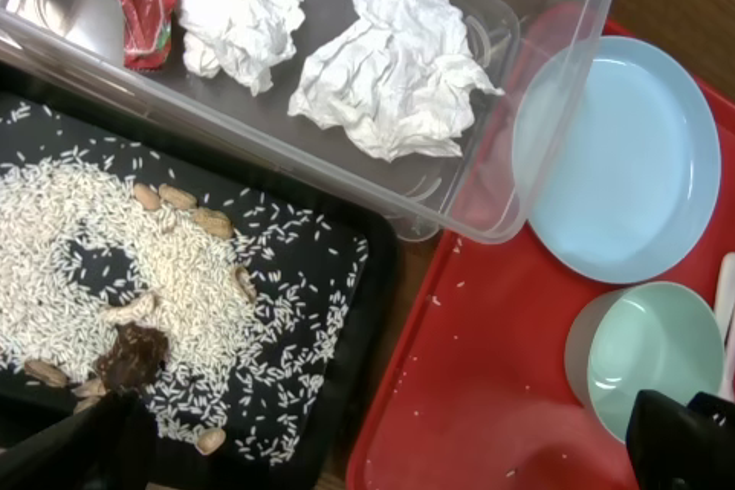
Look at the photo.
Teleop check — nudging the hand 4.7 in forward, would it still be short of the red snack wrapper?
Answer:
Yes.
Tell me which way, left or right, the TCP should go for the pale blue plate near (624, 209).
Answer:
right
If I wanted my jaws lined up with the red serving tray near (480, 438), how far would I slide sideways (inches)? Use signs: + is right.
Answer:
2.6
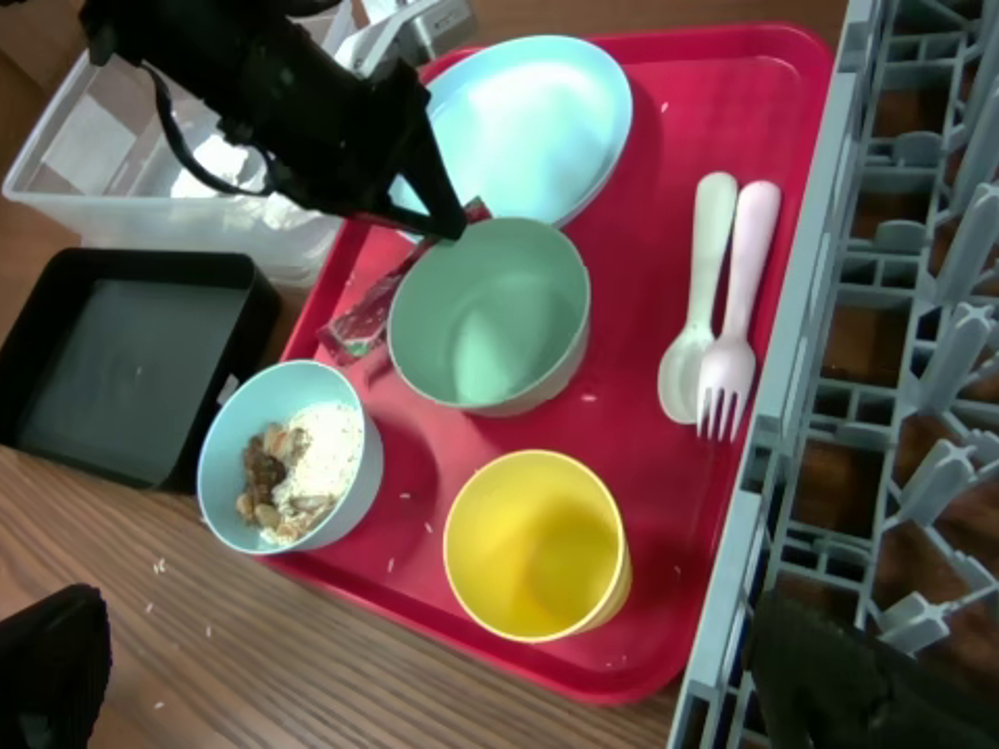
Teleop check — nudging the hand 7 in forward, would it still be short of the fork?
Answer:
Yes.
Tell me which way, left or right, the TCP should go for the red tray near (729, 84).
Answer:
right
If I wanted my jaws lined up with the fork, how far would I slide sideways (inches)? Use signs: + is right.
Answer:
5.9
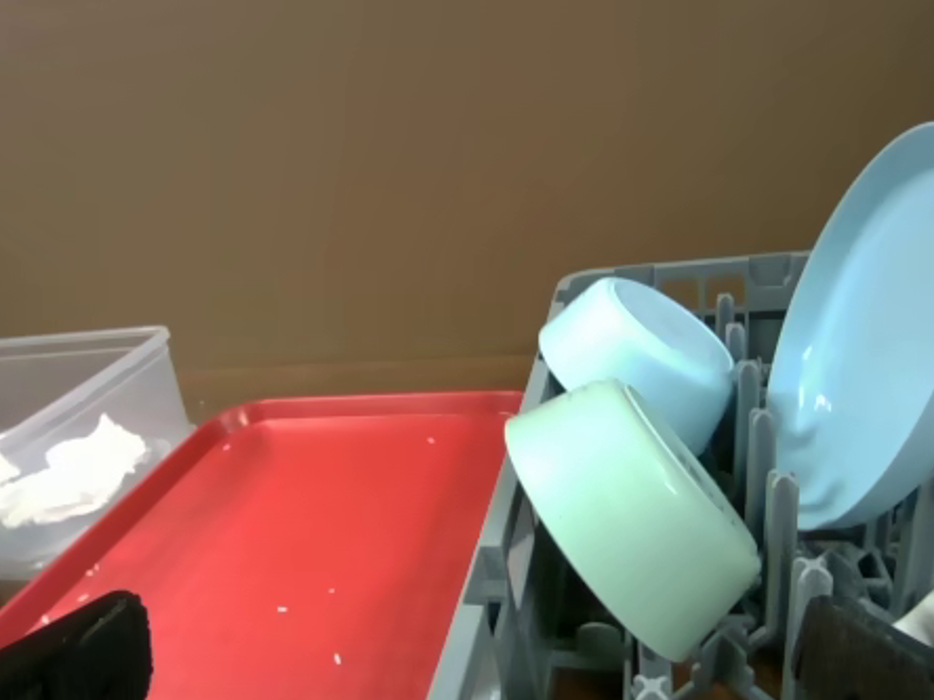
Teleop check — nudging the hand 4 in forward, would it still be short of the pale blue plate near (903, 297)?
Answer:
Yes.
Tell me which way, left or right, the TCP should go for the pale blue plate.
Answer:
right
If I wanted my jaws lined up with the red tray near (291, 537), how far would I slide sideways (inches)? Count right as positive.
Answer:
-4.7
